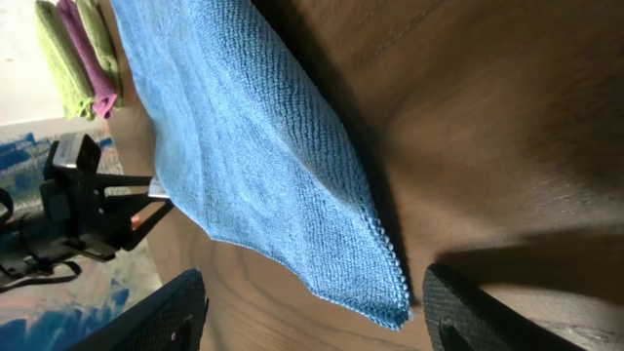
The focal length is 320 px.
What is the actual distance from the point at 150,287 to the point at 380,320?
1187 millimetres

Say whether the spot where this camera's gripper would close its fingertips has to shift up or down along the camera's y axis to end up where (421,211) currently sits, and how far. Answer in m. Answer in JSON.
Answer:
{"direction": "up", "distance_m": 0.024}

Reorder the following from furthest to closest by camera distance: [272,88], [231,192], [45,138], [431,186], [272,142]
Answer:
1. [45,138]
2. [231,192]
3. [272,142]
4. [272,88]
5. [431,186]

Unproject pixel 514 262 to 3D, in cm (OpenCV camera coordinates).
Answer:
(4.8, 2.1, 7.3)

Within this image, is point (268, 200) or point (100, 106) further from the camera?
point (100, 106)

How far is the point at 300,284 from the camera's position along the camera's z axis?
0.168 meters

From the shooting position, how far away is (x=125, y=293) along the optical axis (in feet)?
3.422

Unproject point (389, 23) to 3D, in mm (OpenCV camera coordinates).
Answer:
(21, -39, 82)

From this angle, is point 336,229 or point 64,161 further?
point 64,161

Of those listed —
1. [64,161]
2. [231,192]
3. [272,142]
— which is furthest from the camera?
[64,161]

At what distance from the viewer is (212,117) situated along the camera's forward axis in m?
0.174

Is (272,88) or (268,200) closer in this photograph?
(272,88)

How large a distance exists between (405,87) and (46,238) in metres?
0.349

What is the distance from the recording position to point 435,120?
0.080m

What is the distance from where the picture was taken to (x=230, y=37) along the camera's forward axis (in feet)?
0.370

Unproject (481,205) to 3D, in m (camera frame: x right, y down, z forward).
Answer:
(0.041, 0.008, 0.076)

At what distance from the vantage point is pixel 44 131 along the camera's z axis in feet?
3.625

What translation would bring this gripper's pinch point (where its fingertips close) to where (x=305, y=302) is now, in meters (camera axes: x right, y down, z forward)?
(-0.002, 0.034, 0.075)

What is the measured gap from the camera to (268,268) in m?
0.199

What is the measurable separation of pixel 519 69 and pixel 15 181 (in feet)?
4.588

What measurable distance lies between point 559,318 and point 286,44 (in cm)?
11.6

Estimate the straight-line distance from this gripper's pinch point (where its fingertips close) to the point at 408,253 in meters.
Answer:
0.033

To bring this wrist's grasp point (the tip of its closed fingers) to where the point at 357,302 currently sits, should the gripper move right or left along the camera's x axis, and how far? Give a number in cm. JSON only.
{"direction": "right", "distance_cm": 1.8}

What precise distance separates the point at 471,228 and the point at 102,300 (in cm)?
122.7

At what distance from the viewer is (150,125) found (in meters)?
0.394

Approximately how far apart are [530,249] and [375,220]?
1.69 inches

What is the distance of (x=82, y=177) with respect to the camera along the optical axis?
30.8 cm
